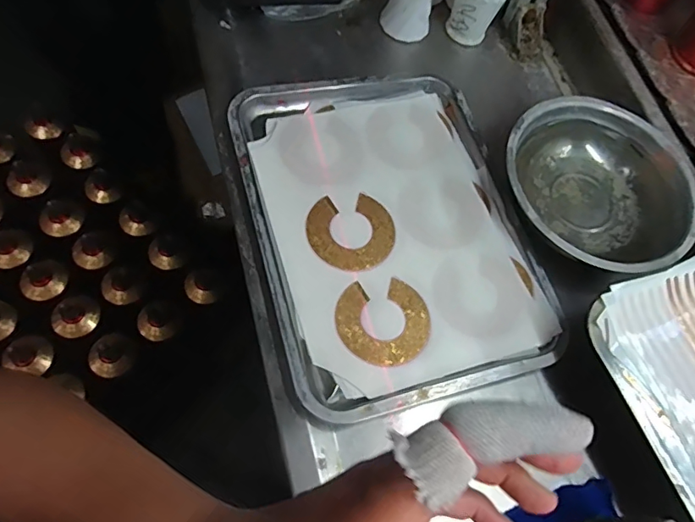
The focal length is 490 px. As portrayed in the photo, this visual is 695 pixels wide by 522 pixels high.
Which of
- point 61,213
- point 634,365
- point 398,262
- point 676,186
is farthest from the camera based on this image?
point 61,213

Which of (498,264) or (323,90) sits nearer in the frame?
(498,264)

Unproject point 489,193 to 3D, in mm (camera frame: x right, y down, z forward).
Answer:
(148, -69, 509)

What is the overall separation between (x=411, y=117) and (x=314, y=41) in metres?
0.16

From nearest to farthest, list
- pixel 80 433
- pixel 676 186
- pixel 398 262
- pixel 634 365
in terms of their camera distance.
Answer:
1. pixel 80 433
2. pixel 634 365
3. pixel 398 262
4. pixel 676 186

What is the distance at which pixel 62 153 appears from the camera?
97.9cm

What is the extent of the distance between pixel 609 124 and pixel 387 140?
242 millimetres

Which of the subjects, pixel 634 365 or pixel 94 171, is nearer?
pixel 634 365

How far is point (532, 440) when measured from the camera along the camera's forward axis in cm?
16.1

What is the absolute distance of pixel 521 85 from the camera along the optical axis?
610 mm

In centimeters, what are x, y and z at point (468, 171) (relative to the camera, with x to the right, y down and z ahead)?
(12.8, -9.3, 51.9)

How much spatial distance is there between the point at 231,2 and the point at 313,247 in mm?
332

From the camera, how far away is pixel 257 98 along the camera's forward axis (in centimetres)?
51.0

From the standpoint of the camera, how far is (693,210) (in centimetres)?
48.6

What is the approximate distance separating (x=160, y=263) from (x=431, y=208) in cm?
57.2

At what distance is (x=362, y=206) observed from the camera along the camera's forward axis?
0.49 m

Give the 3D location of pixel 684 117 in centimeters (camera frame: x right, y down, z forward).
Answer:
(39.5, -16.7, 57.2)

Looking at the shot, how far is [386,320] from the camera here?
43.6cm

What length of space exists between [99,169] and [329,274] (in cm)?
70.9

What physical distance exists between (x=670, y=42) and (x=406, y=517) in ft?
2.36

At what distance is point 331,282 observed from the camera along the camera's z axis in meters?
0.44

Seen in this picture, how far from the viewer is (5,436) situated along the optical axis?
0.799ft

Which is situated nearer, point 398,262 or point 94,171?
point 398,262
